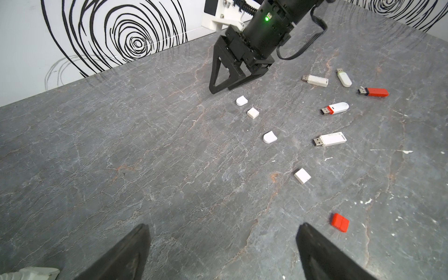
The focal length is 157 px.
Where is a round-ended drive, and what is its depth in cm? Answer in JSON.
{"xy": [335, 108], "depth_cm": 30.8}
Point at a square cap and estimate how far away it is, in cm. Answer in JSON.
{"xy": [302, 175], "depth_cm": 24.3}
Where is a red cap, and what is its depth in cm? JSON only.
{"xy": [340, 222], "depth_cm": 21.0}
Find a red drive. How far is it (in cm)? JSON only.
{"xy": [374, 92], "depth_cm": 32.5}
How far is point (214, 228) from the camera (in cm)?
21.8
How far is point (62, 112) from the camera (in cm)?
33.7
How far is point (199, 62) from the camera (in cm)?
41.2
